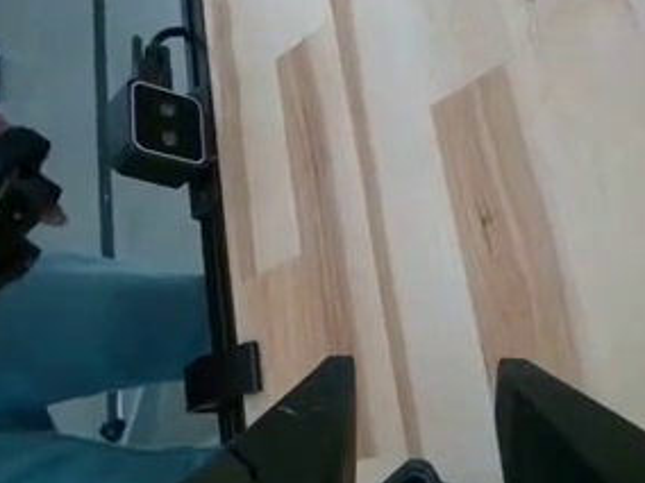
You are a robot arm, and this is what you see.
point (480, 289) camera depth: 28.3 centimeters
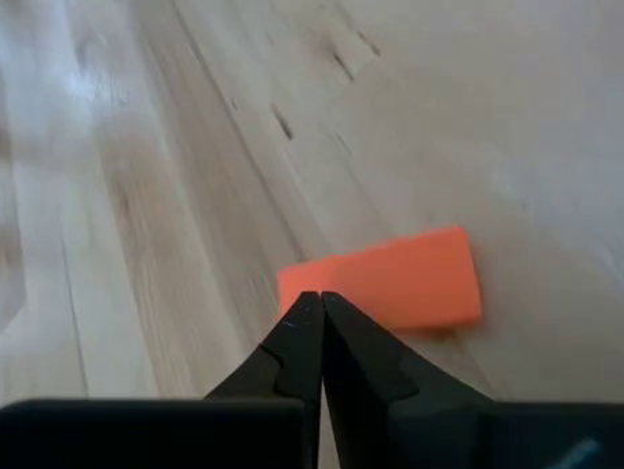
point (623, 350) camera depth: 8.7 centimeters
